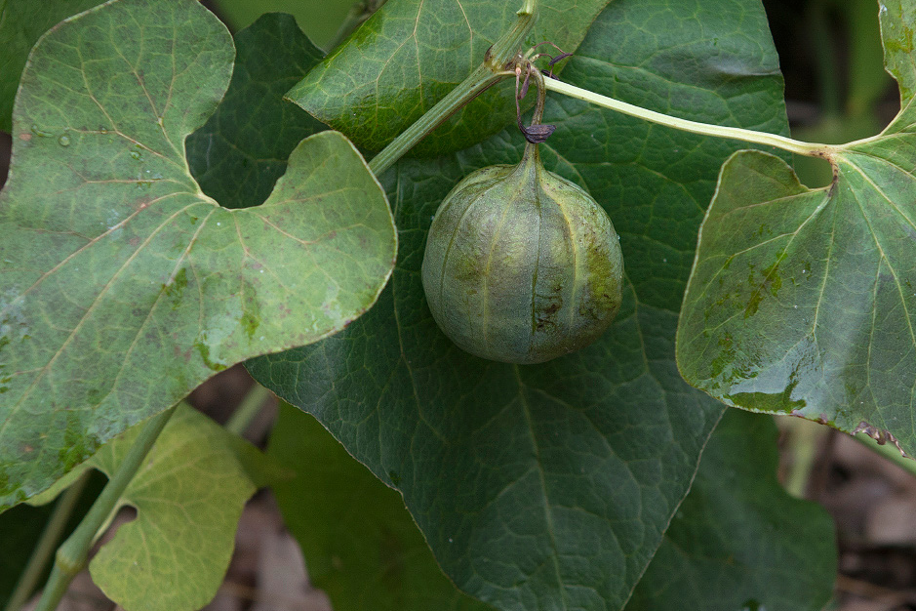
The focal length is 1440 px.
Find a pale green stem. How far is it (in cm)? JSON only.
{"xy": [694, 124], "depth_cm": 19.8}
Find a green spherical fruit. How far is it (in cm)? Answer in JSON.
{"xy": [522, 264], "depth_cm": 19.7}
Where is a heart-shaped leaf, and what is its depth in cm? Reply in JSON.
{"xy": [587, 412], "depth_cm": 22.8}
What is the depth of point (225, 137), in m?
0.23
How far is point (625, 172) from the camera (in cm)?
22.8
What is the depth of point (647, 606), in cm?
26.8
